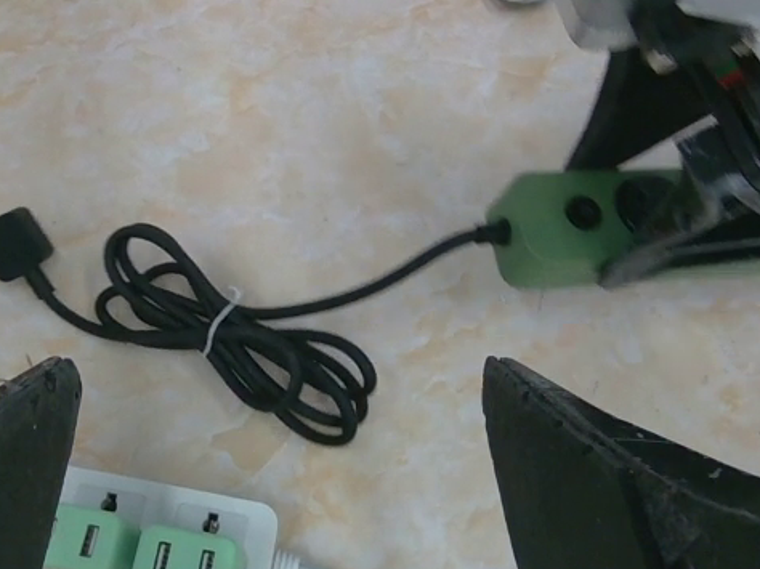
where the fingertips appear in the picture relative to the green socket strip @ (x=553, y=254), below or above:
Below.
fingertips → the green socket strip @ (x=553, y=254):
7.3 in.
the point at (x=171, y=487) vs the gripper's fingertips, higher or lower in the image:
Lower.
